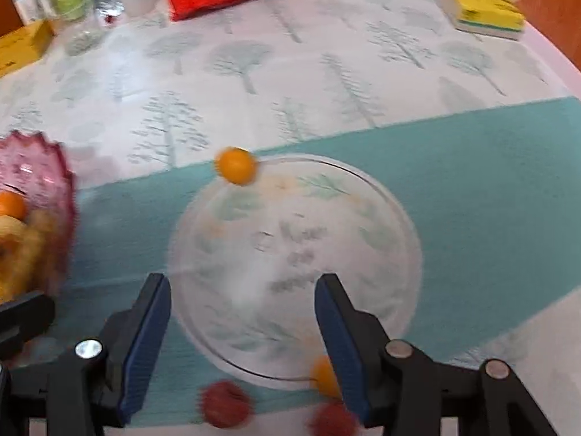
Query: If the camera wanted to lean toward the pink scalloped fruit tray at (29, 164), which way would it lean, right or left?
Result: left
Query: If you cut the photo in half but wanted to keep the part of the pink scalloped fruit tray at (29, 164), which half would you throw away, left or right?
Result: right
